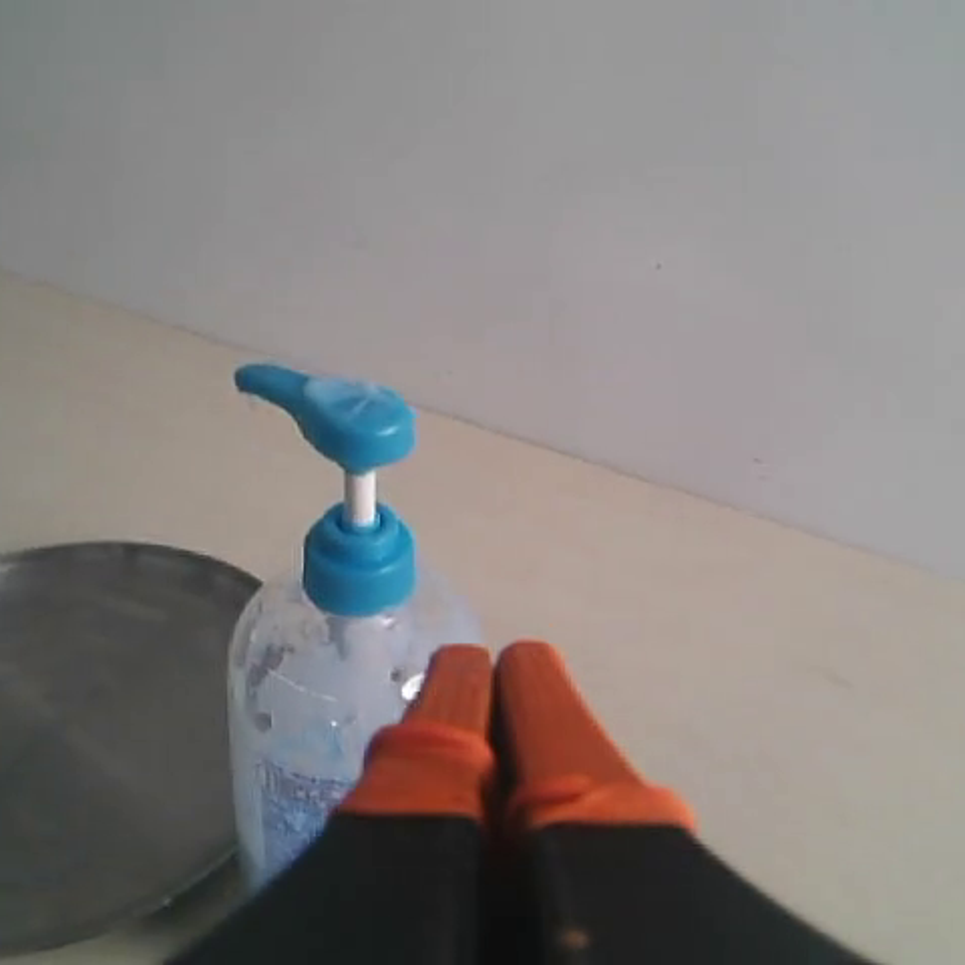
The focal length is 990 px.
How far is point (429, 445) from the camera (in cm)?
74.0
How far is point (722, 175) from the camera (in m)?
0.598
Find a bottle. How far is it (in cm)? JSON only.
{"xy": [334, 642], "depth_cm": 30.3}
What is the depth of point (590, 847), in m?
0.075
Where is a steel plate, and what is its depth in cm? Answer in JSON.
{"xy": [35, 764], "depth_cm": 47.1}
